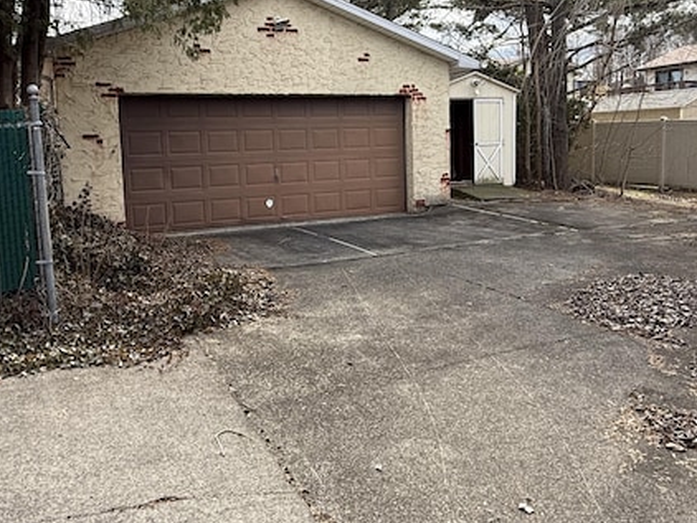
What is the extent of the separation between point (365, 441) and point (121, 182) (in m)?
7.39

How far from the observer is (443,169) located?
12448mm

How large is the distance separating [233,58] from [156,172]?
2268 millimetres

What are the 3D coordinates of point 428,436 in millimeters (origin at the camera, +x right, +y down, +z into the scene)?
(434, 946, 3488)

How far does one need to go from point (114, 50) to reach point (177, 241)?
3145 millimetres

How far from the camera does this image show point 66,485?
2.96 m

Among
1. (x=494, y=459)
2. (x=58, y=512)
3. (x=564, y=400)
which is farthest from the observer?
(x=564, y=400)

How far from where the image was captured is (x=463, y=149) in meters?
16.9

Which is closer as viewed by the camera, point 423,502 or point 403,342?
point 423,502

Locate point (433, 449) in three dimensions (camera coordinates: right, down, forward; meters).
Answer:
(0.44, 0.98, 3.35)

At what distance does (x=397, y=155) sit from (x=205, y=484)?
9702 mm

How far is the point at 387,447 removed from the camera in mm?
3372

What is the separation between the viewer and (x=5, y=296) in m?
4.94

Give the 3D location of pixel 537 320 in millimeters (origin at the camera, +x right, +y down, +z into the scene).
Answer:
(1636, 504, 5489)

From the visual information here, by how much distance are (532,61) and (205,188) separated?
851 cm

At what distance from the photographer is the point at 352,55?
11.0 meters

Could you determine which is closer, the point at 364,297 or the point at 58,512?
the point at 58,512

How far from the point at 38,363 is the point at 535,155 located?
15.0 meters

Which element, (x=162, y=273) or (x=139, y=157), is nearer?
(x=162, y=273)

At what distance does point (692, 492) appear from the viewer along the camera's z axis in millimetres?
2974

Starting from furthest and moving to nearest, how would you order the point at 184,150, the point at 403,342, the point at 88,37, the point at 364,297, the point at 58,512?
1. the point at 184,150
2. the point at 88,37
3. the point at 364,297
4. the point at 403,342
5. the point at 58,512

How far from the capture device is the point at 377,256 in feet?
27.1

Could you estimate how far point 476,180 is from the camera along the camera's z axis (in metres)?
16.2
